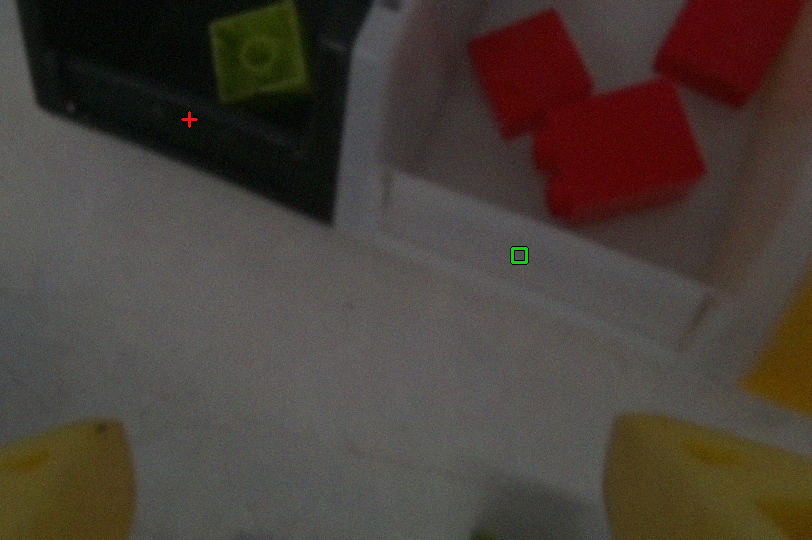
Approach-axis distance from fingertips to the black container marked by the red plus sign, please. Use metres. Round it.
0.16 m
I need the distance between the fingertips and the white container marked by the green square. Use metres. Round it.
0.13 m
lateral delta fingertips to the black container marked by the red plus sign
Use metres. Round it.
0.06 m to the left
